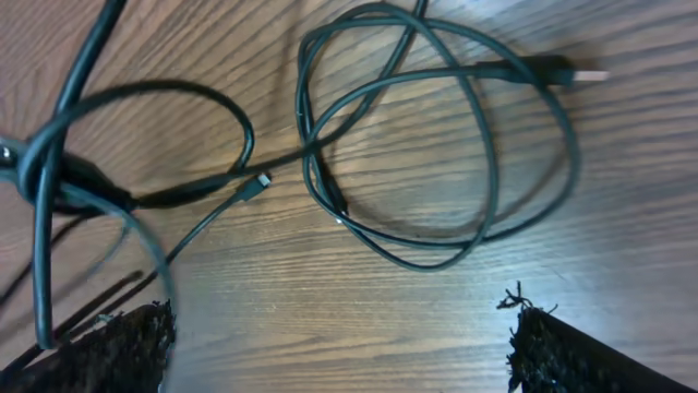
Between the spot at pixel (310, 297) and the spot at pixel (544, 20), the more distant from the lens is the spot at pixel (310, 297).
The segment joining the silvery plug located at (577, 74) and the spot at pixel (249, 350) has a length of 33.8 centimetres.
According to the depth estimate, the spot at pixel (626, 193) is 16.0 centimetres from the camera.
